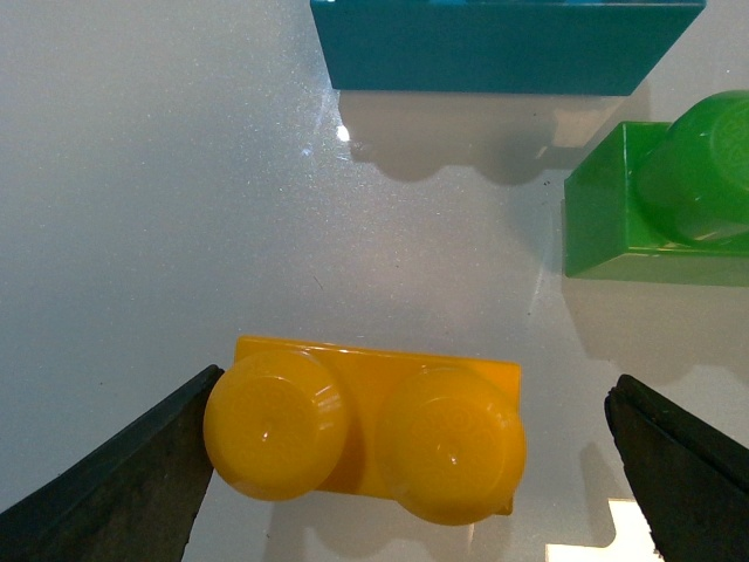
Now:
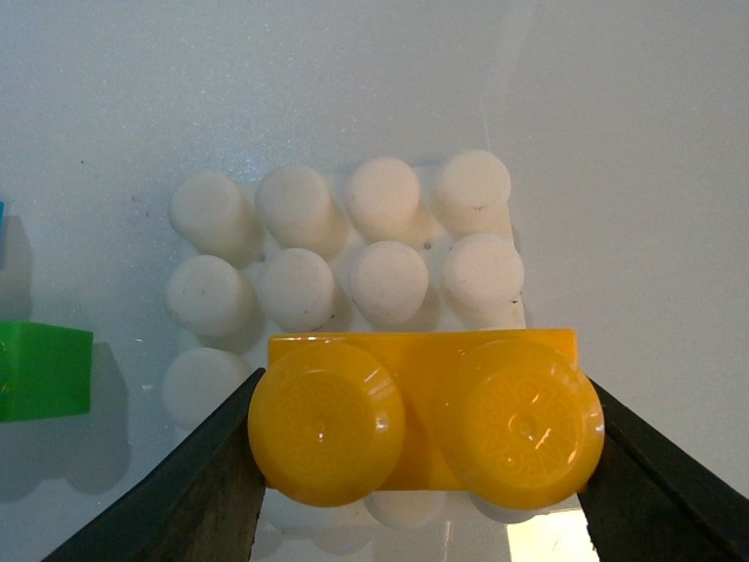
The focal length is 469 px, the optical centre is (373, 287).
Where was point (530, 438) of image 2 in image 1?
moved
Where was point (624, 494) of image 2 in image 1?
on the gripper
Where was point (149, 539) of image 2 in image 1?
on the gripper
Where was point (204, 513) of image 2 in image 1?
on the gripper
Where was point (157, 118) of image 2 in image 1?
out of view
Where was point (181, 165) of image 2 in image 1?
out of view
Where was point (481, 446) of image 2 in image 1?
moved
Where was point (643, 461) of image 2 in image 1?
on the gripper
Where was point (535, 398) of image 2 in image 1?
moved
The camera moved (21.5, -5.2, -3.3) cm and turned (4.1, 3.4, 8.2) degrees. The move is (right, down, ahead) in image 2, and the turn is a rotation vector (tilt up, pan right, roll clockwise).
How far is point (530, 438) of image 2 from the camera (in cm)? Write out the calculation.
Same point in image 1: it moved, so can't triangulate
Depth ≈ 7.0 cm
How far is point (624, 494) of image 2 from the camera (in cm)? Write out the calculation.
Same point in image 1: it moves with the camera, so can't triangulate
Depth ≈ 7.7 cm
